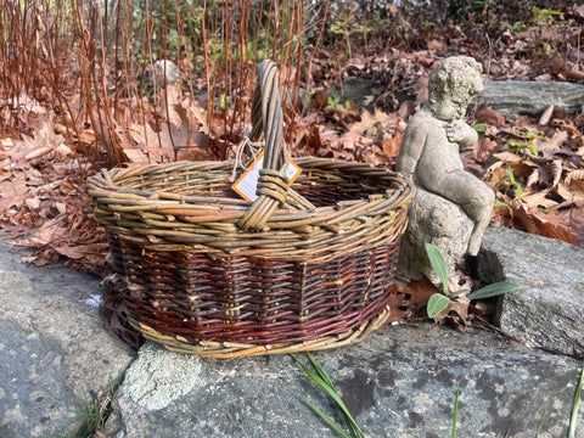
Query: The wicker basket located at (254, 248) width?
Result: 13.5 inches
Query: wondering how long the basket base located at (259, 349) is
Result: 11.7 inches
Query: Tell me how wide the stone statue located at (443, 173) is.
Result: 5.6 inches
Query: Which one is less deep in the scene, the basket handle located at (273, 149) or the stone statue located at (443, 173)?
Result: the basket handle
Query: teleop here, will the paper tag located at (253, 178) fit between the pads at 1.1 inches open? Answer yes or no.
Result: no
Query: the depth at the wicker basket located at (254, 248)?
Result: 28.6 inches
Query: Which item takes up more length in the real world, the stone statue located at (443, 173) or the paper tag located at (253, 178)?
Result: the stone statue
